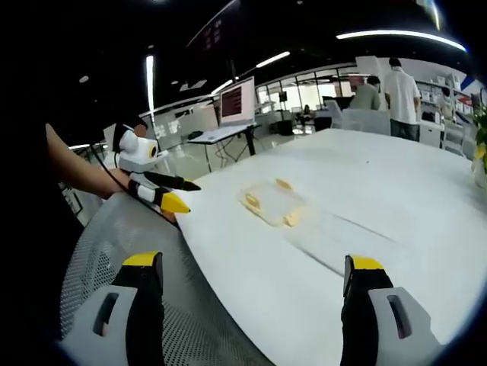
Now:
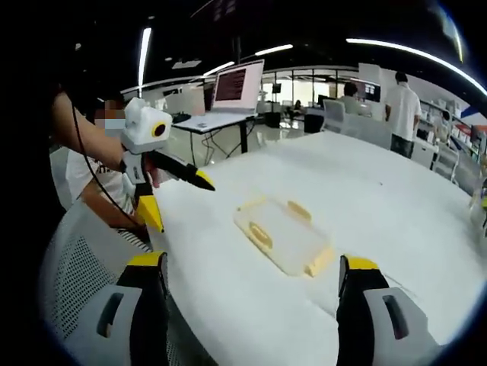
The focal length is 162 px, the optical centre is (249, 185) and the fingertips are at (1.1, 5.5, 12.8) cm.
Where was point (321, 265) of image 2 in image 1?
[298, 217]
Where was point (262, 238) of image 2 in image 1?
[252, 202]
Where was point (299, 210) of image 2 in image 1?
[284, 184]
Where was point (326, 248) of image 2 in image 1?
[302, 206]
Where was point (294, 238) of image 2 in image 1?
[278, 202]
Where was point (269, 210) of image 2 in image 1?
[263, 188]
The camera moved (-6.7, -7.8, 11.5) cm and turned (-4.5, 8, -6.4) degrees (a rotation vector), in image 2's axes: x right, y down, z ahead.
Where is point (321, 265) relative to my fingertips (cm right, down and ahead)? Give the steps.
Same point in image 1: (298, 217)
Lens distortion: too large to triangulate
Depth by eye ~ 21.2 cm
Right of the camera ~ 11.3 cm
Down from the camera ~ 12.5 cm
Offset = (right, down, depth) - fingertips = (11.3, 12.5, 21.2) - (1.1, 5.5, 12.8) = (10.2, 7.0, 8.4) cm
Between the fingers? no
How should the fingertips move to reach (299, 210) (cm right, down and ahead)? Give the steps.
Same point in image 1: (284, 184)
Lens distortion: too large to triangulate
Depth by eye ~ 30.0 cm
Right of the camera ~ 9.7 cm
Down from the camera ~ 4.8 cm
Offset = (right, down, depth) - fingertips = (9.7, 4.8, 30.0) - (1.1, 5.5, 12.8) = (8.6, -0.7, 17.2) cm
Between the fingers? no
